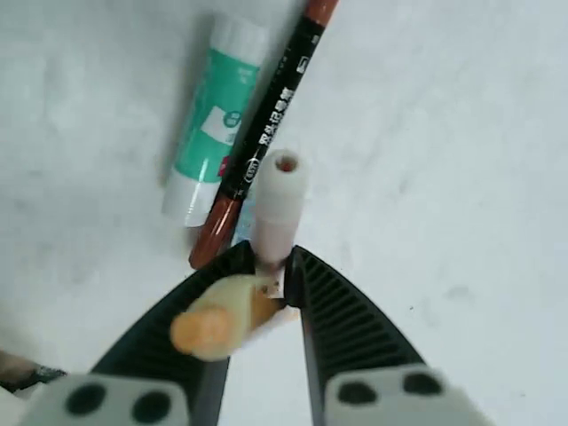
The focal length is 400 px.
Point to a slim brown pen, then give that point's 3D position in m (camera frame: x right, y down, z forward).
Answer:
(266, 133), at (-0.010, -0.031, 0.157)

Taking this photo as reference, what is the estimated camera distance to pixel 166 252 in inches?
7.29

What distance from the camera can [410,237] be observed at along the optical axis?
0.186 metres

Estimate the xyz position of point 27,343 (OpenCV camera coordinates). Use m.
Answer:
(-0.135, 0.066, 0.203)

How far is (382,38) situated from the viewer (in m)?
0.151

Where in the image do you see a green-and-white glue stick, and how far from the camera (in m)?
(213, 133), 0.149 m

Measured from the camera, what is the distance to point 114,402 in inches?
2.80

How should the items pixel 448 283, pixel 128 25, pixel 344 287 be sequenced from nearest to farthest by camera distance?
pixel 344 287 < pixel 128 25 < pixel 448 283

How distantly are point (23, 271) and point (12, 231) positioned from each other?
0.021 metres

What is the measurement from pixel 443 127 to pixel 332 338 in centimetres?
11.1

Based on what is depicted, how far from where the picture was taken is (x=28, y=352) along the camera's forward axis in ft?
0.675

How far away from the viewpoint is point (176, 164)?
15.9 cm

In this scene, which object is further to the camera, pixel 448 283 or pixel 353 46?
pixel 448 283

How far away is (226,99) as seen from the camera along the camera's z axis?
0.470 feet

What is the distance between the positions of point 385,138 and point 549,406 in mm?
194

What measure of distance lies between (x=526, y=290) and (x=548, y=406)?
0.286 ft

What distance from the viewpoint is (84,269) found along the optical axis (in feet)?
0.613

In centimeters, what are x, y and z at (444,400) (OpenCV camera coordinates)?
(2.8, 3.4, 7.4)

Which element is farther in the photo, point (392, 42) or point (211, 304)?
point (392, 42)
